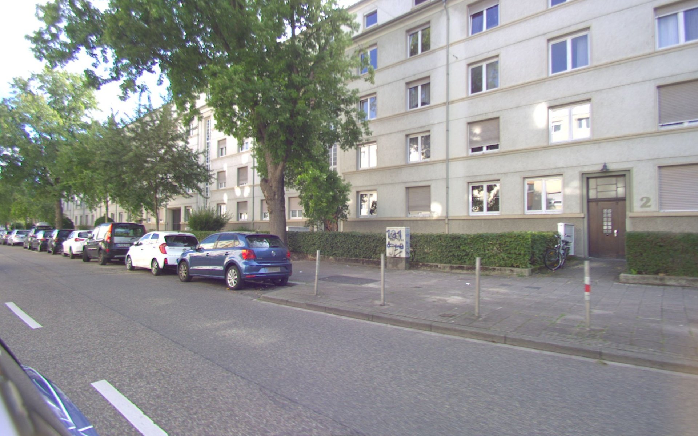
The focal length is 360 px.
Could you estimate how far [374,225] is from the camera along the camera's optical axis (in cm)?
2230

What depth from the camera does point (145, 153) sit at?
23.5 m

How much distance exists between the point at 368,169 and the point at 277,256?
14304mm

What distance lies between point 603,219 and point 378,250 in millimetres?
9729

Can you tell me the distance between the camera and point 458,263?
11.3m

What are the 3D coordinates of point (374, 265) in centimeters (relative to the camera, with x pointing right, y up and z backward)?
(111, -171, -1313)

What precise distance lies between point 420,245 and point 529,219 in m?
7.40

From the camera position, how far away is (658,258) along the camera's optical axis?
8263 mm

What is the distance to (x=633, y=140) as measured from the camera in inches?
556

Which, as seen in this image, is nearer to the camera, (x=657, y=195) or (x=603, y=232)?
(x=657, y=195)

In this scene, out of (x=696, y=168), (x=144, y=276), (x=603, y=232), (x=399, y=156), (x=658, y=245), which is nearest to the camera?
(x=658, y=245)

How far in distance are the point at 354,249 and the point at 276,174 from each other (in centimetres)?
456

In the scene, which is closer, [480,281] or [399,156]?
[480,281]

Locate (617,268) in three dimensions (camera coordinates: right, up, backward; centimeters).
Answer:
(846, -154, -1119)

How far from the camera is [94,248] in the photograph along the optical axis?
1593 cm

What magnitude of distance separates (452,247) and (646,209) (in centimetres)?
860

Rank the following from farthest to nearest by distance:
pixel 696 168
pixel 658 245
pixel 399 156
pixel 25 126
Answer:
pixel 25 126 > pixel 399 156 > pixel 696 168 > pixel 658 245

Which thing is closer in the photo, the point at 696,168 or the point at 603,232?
the point at 696,168

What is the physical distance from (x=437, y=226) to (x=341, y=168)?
8.01 metres

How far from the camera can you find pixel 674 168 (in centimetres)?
1348

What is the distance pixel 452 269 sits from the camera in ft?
36.8

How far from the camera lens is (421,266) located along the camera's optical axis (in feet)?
39.0

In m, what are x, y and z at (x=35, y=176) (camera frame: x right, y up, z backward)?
(-33.59, 4.34, -39.59)
